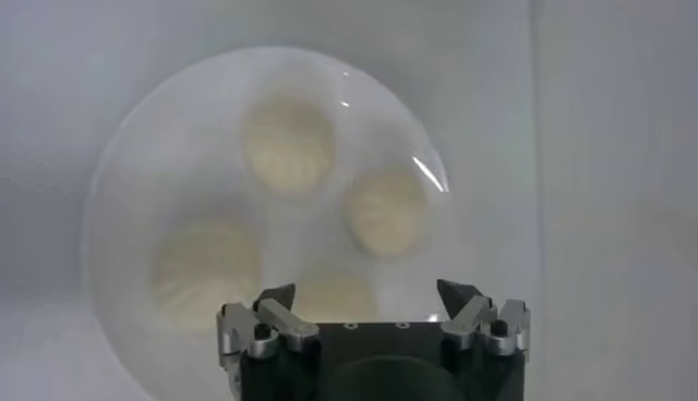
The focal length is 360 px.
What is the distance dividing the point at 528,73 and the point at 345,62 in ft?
0.86

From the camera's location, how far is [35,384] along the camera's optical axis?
234 millimetres

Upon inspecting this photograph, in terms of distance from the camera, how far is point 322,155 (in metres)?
0.33

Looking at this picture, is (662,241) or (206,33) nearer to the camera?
(206,33)

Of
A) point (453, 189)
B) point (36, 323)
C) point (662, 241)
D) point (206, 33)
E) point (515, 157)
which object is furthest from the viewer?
point (662, 241)

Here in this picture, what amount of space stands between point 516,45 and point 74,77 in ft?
1.55

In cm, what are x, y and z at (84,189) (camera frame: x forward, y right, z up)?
(25.4, -19.1, 1.3)

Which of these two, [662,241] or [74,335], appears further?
[662,241]

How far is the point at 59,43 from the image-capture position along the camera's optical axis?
0.834 ft

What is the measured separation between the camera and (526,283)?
432 millimetres

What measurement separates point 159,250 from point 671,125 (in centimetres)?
74.5

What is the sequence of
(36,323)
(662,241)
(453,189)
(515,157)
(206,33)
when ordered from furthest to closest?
(662,241) → (515,157) → (453,189) → (206,33) → (36,323)

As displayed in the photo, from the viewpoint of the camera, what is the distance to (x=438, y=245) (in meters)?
0.37

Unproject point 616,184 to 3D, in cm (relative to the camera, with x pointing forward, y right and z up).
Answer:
(50.9, 37.9, 3.2)

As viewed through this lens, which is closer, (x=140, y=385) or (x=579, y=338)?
(x=140, y=385)

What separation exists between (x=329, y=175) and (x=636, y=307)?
1.545 feet

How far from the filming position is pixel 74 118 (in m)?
0.25

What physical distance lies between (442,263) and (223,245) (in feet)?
0.72

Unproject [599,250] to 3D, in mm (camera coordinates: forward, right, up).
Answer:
(480, 334, -58)

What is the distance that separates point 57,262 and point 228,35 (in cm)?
21.7

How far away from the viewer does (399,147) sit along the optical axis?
13.85 inches

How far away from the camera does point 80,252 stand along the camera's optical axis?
0.25 m

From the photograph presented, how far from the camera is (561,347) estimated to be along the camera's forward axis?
0.44 metres
